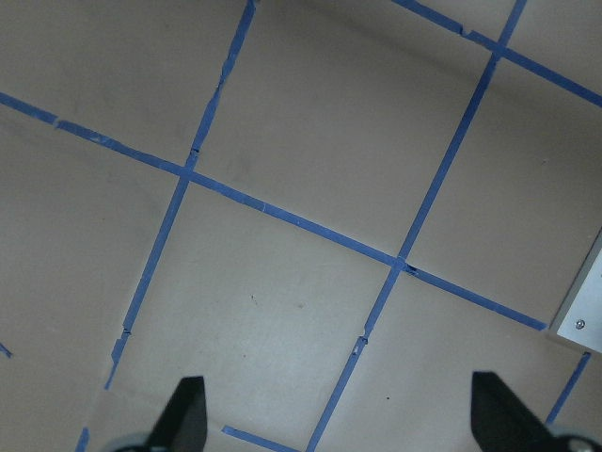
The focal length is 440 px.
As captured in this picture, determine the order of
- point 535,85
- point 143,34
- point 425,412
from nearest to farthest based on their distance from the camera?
point 143,34 → point 535,85 → point 425,412

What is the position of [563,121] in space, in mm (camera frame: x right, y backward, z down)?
(271, -453, -108)

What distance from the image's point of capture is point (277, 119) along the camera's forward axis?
43.7 centimetres

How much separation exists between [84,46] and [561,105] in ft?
1.570

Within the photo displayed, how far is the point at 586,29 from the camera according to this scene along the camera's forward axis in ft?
1.440

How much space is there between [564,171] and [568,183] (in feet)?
0.043

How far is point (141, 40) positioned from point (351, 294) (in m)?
0.329

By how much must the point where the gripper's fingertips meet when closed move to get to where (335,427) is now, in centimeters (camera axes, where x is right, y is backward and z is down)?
(2.5, -33.6, 17.1)

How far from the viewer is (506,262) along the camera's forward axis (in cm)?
47.5

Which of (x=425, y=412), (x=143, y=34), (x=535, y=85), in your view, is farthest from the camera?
(x=425, y=412)

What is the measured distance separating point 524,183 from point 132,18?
1.399 ft

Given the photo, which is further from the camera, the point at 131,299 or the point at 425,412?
the point at 425,412

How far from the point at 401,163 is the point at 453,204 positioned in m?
0.072

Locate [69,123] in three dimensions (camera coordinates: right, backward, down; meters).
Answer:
(-0.228, -0.427, -0.100)

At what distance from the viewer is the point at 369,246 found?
0.464 metres

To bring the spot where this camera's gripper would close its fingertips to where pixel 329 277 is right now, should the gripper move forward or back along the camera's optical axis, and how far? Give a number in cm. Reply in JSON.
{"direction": "forward", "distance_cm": 30.7}

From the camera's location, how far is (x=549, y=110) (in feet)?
1.478

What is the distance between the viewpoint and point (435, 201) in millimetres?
459

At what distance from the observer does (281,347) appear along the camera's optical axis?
0.477m

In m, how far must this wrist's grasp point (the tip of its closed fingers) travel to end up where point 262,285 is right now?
0.309

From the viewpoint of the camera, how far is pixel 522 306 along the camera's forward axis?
1.590 feet

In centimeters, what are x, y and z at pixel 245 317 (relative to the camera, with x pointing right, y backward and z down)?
(-6.2, -46.9, 9.8)

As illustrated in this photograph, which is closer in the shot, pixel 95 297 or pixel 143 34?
pixel 143 34

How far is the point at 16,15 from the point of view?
0.408m

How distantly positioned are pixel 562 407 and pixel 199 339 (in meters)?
0.424

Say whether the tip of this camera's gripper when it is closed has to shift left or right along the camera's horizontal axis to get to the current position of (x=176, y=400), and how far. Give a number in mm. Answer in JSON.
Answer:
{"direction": "left", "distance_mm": 49}

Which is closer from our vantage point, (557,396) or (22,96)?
(22,96)
